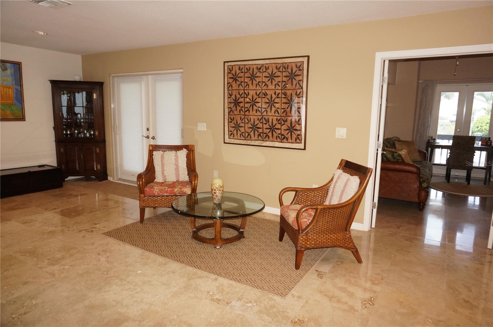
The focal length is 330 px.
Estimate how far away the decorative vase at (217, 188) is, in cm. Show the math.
Opposite edges: (217, 177), (217, 203)
Actual span ~ 29.3 cm
Span in the image = 203 - 177 = 26 px
Depth = focal length * actual span / span in the image = 330 * 29.3 / 26 = 371.9 cm
